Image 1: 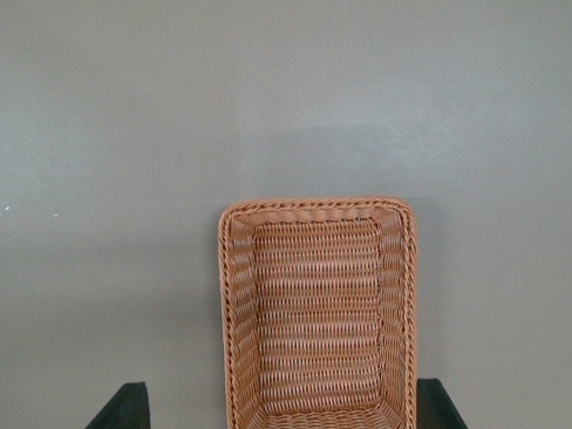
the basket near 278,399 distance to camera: 64 centimetres
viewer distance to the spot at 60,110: 62 centimetres
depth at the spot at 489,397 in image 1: 62 centimetres
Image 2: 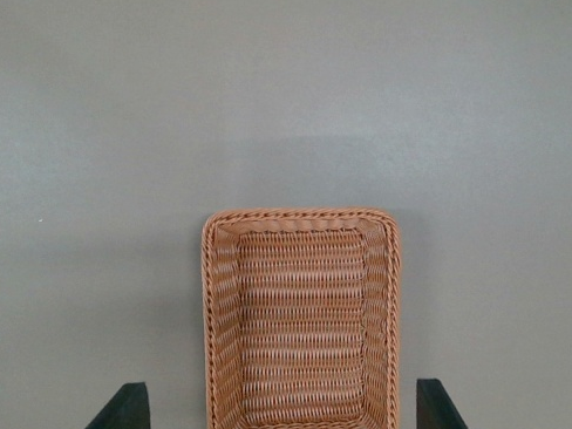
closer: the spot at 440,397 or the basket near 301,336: The spot at 440,397
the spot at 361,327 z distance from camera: 62 centimetres
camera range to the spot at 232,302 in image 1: 58 centimetres
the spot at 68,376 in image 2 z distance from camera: 64 centimetres
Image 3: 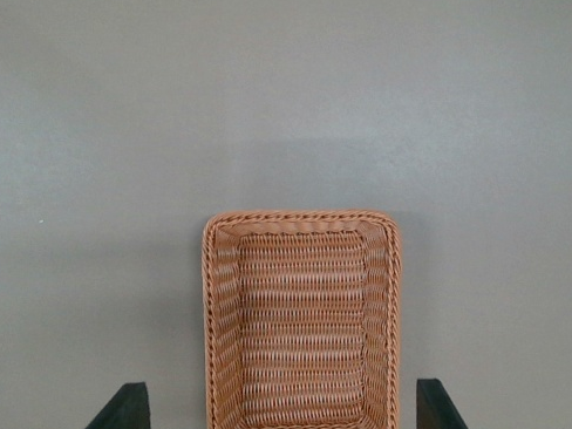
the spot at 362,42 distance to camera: 59 centimetres
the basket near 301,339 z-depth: 62 centimetres
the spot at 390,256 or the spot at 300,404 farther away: The spot at 300,404
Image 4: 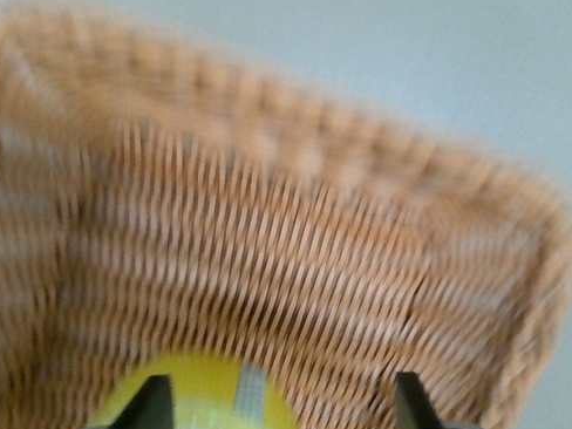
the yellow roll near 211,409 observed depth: 19 centimetres
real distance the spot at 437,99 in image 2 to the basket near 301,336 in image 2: 37 centimetres
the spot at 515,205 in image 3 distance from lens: 59 centimetres
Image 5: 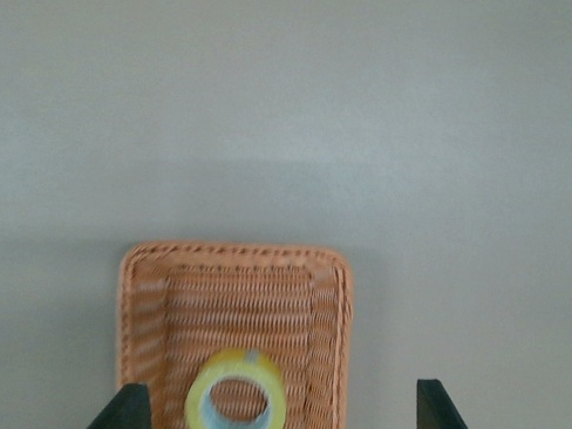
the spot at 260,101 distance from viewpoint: 53 centimetres
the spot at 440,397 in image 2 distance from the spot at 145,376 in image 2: 59 centimetres
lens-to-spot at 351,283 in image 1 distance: 62 centimetres
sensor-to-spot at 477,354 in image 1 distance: 62 centimetres
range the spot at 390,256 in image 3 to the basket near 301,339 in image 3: 18 centimetres
